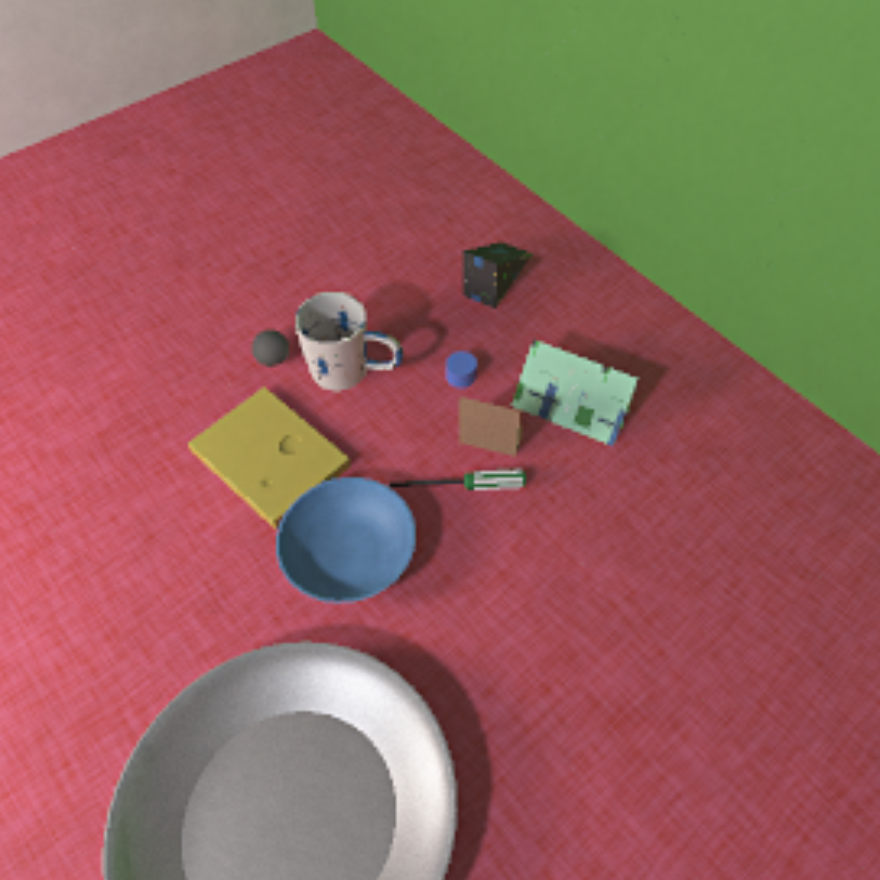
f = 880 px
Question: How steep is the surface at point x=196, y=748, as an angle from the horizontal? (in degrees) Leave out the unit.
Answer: 24

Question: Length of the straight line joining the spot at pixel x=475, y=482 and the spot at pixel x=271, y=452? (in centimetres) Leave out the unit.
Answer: 21.6

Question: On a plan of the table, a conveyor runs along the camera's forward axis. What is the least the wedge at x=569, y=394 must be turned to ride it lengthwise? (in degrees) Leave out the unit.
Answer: 62

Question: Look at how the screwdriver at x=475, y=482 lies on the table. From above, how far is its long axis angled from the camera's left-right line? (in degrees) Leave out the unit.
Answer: 2

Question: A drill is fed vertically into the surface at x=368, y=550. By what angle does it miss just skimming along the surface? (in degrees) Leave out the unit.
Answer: 88

